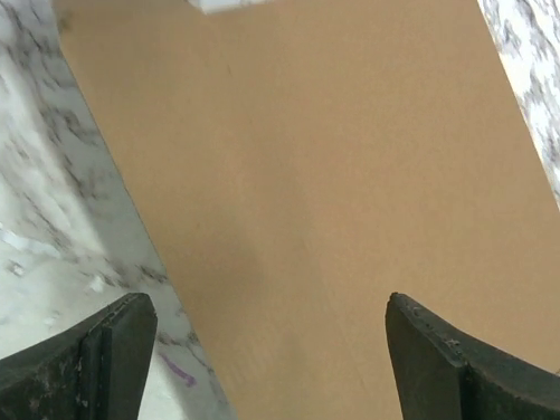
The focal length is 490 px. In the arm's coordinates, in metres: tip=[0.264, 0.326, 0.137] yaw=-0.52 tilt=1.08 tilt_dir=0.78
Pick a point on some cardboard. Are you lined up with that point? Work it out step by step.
Cardboard: at (313, 127)
Spot straight below the gripper: (211, 306)
Error right in the image ≈ 0.049 m
Error up in the image ≈ 0.084 m
Image right, in the arm's axes = (cos(yaw), sin(yaw)) = (cos(-0.52), sin(-0.52)) = (0.868, -0.497)
Image up, in the arm's axes = (-sin(yaw), cos(yaw)) = (0.497, 0.868)
Move = error right * image right + error up * image up = 0.049 * (0.868, -0.497) + 0.084 * (0.497, 0.868) = (0.084, 0.049) m
New position = tip + move = (0.264, 0.326) + (0.084, 0.049) = (0.348, 0.375) m
Length of the move = sqrt(0.084^2 + 0.049^2) = 0.097 m
Lined up (within 0.02 m)? 0.097 >= 0.02, so no
